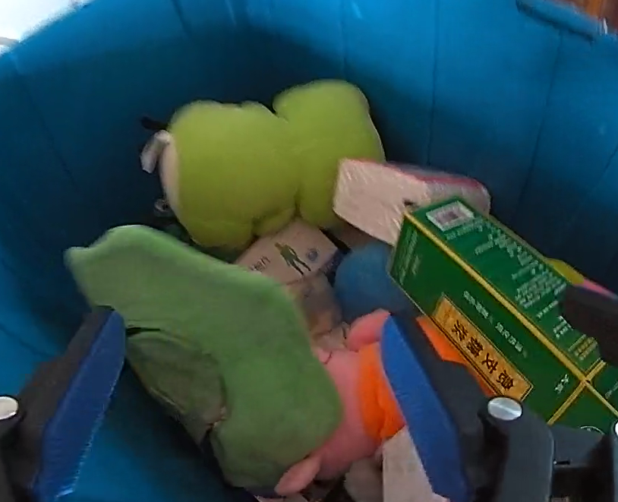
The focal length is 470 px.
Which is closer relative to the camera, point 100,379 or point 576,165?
point 100,379

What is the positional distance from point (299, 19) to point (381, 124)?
5.00 inches

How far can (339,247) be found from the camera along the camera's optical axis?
15.93 inches

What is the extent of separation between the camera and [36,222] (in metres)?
0.386

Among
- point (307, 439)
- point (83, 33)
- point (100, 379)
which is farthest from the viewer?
point (83, 33)

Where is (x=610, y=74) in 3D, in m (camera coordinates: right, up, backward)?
(0.197, 0.102, -0.236)

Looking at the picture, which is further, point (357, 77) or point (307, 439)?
point (357, 77)

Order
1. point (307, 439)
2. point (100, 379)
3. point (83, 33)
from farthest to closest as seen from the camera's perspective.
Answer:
point (83, 33), point (307, 439), point (100, 379)

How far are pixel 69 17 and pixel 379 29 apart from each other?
262 millimetres

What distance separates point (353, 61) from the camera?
38.9 centimetres

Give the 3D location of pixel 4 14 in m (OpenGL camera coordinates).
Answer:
(-0.398, 0.305, -0.460)

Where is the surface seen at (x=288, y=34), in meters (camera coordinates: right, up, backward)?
(-0.017, 0.212, -0.425)

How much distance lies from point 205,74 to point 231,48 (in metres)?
0.041

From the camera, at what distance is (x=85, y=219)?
42.9 centimetres

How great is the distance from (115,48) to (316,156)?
0.671ft

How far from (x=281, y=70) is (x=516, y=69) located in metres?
0.260

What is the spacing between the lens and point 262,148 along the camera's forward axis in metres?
0.357

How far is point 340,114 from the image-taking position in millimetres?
371

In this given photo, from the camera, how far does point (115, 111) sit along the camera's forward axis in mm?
393

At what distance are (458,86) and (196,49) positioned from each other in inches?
9.99

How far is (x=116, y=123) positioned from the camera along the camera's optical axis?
1.313 ft

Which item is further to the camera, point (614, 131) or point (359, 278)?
point (359, 278)

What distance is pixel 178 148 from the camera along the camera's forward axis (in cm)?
34.7
